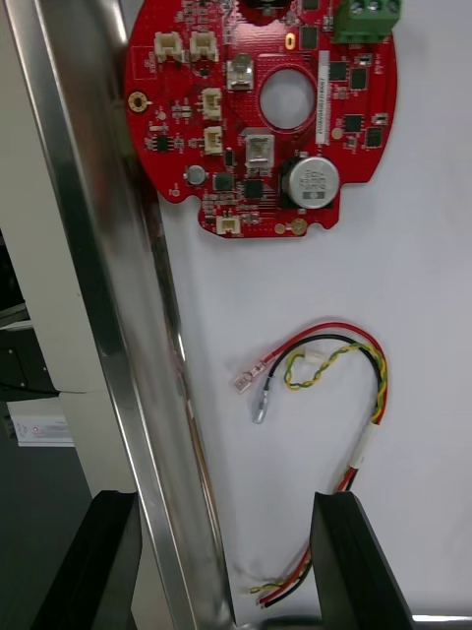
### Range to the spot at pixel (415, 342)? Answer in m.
0.156 m

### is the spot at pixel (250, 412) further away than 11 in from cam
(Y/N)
N

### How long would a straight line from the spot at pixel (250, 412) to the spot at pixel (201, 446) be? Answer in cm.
2.8 cm

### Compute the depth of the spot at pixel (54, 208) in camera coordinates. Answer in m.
0.158 m

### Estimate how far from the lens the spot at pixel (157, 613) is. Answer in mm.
215 mm

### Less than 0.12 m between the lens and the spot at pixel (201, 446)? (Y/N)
N

